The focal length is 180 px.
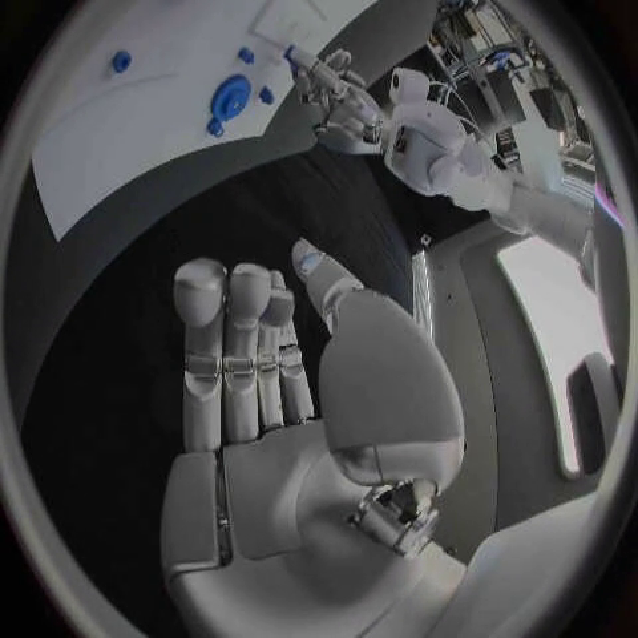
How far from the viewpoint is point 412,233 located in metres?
2.646

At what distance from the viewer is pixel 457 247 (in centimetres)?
200.7

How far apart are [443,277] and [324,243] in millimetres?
1968

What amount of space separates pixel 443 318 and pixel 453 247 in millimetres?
1028

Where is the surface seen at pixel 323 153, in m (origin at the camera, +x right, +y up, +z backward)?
(0.092, 1.254, -1.412)

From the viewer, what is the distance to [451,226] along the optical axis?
2197 millimetres

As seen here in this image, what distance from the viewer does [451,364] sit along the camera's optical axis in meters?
1.457

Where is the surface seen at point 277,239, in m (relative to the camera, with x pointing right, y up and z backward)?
(-0.179, 0.313, -0.832)

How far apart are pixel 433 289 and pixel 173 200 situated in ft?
8.775

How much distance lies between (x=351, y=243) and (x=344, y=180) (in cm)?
69.1

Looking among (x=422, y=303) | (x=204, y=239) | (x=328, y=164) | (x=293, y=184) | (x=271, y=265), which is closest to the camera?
(x=204, y=239)

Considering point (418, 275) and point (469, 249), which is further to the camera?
point (418, 275)

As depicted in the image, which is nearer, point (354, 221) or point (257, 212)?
point (257, 212)

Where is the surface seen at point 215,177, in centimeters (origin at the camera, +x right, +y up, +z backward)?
(-21.3, 24.9, -31.0)

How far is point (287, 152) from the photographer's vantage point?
503 mm

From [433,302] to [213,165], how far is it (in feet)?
8.151

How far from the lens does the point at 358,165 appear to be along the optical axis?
1.981 metres

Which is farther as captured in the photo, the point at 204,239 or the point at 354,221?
the point at 354,221

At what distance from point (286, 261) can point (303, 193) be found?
0.489 metres

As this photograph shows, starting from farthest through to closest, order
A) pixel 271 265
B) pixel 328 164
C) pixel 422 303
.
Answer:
pixel 422 303, pixel 328 164, pixel 271 265

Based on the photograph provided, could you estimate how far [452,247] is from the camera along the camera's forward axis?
6.893 feet

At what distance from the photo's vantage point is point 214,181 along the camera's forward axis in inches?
12.48

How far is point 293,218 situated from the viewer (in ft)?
3.073
